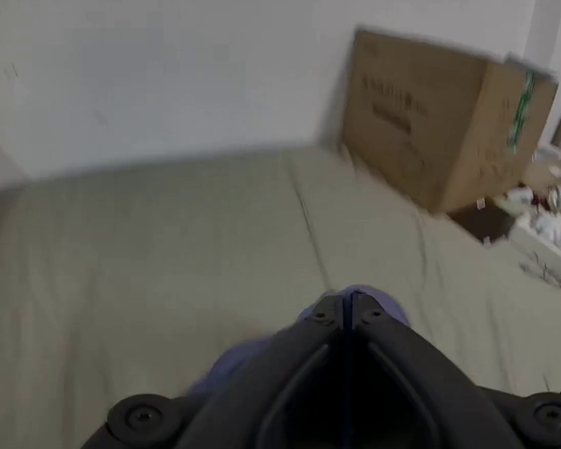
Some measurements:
Question: what is distance of the point at (136, 370) to the camera
Report lengths in inches. Digits only.
Answer: 16.2

Question: Does the point at (424, 214) fall at a range of less than 10 in from the camera?
Answer: No

Question: Camera distance of the point at (524, 369) (inches)? Digits only.
Answer: 14.9

Question: Estimate the distance from the camera to the point at (327, 315). Report lengths in inches. Digits only.
Answer: 3.8

Question: If I'm looking through this camera, how far away is the point at (516, 205) (inches)? Digits only.
Answer: 32.6

Question: What distance separates the point at (320, 244) from the camera (inches)? Digits only.
Answer: 26.2

Question: Let me know the depth of the point at (236, 197). Report lengths in inches. Digits only.
Answer: 31.6

Question: how far between the point at (424, 214) and the point at (236, 197)
Report lengths in inches. Digits only.
Answer: 21.0

